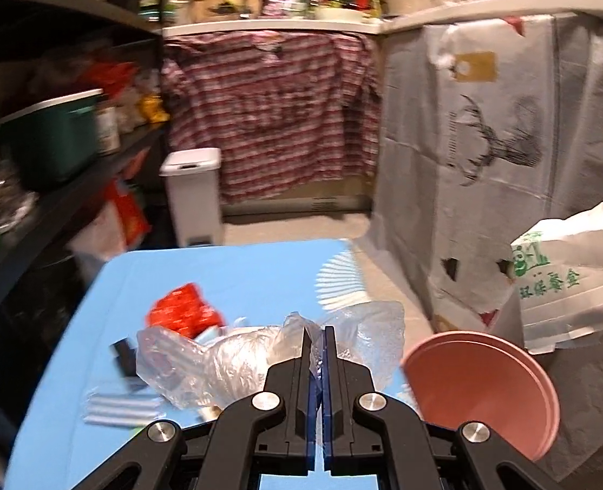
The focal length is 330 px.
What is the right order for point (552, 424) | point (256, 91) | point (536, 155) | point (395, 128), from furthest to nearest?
1. point (256, 91)
2. point (395, 128)
3. point (536, 155)
4. point (552, 424)

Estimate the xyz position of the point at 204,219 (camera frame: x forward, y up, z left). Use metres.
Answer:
(1.150, 0.091, 0.346)

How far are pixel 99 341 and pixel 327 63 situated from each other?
1.153m

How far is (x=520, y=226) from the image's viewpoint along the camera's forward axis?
50.4 centimetres

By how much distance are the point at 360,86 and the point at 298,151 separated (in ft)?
1.147

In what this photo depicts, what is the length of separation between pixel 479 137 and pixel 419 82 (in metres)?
0.350

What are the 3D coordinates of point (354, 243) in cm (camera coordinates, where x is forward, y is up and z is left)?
(126.6, 0.7, -20.2)

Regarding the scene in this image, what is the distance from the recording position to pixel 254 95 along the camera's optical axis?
3.749 ft

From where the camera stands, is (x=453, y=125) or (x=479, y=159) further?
(x=453, y=125)

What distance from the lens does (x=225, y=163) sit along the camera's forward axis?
1242mm

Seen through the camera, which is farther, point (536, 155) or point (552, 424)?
point (536, 155)

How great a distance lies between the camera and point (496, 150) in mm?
514

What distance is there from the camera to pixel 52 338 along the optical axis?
488 millimetres

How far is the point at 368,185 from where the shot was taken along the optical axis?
4.543 ft

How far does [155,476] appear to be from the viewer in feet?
0.166

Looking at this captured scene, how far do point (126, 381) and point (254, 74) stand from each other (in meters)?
1.097

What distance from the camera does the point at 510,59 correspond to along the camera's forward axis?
41.9cm

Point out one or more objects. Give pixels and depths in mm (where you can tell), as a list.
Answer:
- blue table (233, 273): 547 mm
- paper bag (569, 289): 165 mm
- crumpled clear plastic bag (233, 365)
- bucket (477, 387): 472 mm
